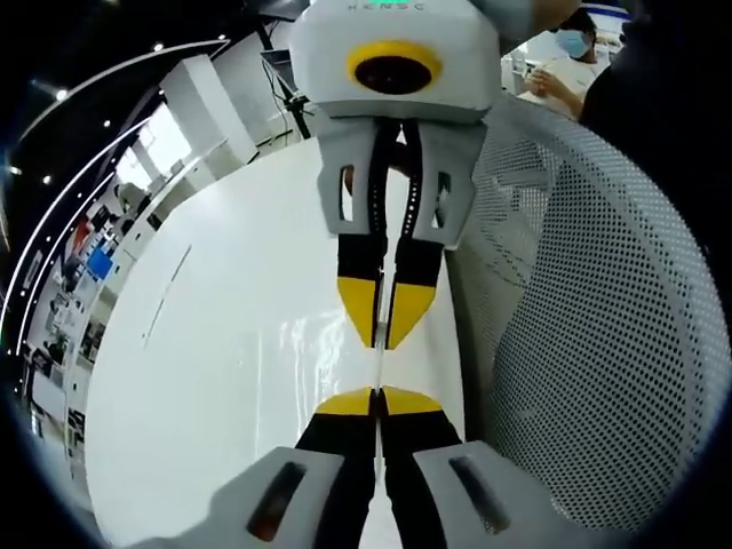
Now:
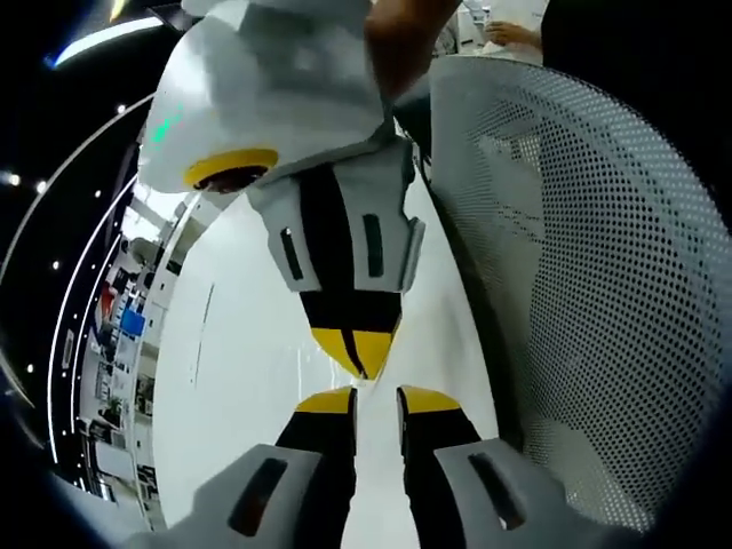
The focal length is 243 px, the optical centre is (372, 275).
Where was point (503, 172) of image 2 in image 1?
[514, 203]
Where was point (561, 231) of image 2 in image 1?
[557, 263]
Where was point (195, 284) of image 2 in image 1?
[171, 242]
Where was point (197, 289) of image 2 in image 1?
[172, 248]
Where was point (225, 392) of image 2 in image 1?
[176, 357]
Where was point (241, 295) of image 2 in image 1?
[217, 264]
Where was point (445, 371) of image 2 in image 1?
[416, 379]
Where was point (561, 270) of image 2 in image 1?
[550, 299]
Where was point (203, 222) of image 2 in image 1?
[194, 186]
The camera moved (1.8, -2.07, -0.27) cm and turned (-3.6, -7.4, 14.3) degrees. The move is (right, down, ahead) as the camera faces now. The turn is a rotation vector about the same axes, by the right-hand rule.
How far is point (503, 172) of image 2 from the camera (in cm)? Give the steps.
Same point in image 1: (514, 203)
Lens distortion: too large to triangulate
Depth by eye ≈ 14.8 cm
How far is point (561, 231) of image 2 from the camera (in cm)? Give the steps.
Same point in image 1: (557, 263)
Lens distortion: too large to triangulate
Depth by eye ≈ 10.9 cm
